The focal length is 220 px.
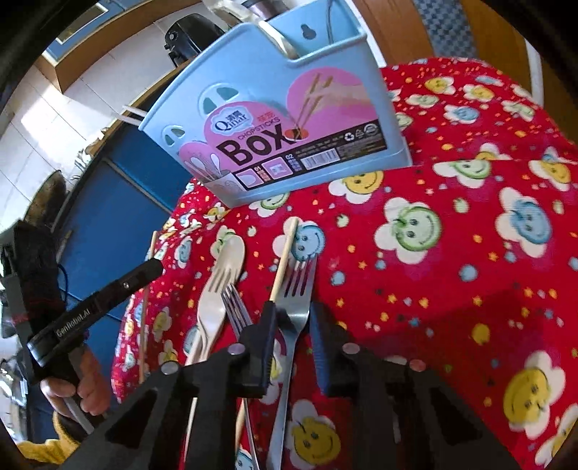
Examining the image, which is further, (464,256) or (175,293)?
(175,293)

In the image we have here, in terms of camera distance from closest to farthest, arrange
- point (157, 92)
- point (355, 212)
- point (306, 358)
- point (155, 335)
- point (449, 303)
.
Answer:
point (449, 303)
point (306, 358)
point (355, 212)
point (155, 335)
point (157, 92)

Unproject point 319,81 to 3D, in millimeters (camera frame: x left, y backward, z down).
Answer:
(-16, -95, -94)

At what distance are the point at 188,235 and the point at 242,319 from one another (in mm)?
157

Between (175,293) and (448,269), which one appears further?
(175,293)

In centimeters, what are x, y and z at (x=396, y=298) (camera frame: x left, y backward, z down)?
(-5.3, -9.9, 2.4)

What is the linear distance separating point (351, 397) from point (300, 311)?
0.061 m

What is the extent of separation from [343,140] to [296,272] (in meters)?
0.092

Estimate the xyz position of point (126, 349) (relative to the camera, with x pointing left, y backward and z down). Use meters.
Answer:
(0.231, -0.226, 0.139)

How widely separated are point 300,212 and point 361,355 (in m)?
0.110

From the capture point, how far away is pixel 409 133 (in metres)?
0.159

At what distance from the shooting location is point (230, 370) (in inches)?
2.68

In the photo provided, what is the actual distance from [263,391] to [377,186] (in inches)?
5.00

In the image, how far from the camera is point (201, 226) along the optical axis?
272mm

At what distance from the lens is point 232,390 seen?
6.1cm

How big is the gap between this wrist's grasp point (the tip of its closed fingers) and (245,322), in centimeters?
3.0

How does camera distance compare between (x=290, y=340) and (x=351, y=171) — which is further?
(x=351, y=171)

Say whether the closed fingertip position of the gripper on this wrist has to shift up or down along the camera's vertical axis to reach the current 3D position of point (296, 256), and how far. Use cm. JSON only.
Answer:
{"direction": "up", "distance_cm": 3.3}

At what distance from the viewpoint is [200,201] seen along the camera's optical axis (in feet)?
1.035

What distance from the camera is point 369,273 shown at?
0.115m

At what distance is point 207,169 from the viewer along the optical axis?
175mm

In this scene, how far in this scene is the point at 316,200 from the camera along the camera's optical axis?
15.4 centimetres

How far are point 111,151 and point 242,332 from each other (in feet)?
2.065

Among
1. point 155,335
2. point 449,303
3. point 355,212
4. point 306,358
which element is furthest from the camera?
point 155,335

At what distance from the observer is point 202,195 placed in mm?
317

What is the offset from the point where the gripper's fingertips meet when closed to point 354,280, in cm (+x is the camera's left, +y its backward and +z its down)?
(-3.4, 1.1, -2.0)

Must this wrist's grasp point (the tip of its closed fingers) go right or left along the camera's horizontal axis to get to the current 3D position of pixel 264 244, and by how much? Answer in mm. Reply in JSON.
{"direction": "left", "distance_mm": 20}
